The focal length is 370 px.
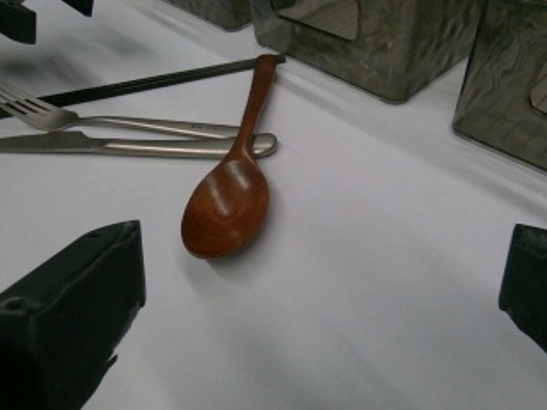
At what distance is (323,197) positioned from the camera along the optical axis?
192 mm

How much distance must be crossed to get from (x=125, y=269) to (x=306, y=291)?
0.095 meters

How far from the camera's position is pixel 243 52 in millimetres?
306

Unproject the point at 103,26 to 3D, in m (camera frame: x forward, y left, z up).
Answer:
(0.382, 0.174, 0.183)

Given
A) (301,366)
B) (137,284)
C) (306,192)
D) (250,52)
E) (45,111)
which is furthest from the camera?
(250,52)

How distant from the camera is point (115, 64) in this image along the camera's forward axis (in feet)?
1.056

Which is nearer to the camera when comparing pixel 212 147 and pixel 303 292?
pixel 303 292

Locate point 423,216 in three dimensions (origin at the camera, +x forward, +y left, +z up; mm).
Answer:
(176, -72, -5)

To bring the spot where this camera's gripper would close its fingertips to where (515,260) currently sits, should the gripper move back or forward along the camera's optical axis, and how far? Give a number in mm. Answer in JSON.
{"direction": "back", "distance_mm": 31}

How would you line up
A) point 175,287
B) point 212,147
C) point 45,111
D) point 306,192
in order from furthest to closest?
point 45,111, point 212,147, point 306,192, point 175,287

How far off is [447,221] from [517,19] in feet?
0.302

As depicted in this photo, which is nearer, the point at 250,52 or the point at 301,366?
the point at 301,366

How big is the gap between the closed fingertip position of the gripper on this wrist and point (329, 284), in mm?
56

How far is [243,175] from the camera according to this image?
0.631ft

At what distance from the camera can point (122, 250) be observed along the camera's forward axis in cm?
7.7

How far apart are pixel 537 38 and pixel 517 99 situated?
1.17 inches

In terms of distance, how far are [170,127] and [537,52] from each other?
0.203m

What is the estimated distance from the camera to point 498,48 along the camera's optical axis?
16.9 cm

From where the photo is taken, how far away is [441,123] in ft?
0.710

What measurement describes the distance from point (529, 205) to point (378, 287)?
0.085 m

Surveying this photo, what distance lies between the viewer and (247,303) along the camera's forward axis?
0.522 feet

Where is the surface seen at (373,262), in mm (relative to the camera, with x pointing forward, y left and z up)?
(163, -44, -25)

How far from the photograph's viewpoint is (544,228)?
0.162m

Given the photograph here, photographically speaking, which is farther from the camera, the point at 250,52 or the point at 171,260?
the point at 250,52

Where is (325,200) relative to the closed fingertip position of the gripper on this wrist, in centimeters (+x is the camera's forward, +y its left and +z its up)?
(7.8, -1.5, 0.9)

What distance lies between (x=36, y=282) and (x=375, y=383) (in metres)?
0.115

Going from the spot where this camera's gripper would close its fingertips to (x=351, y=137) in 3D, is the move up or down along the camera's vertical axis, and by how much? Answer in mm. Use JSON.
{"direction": "up", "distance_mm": 46}
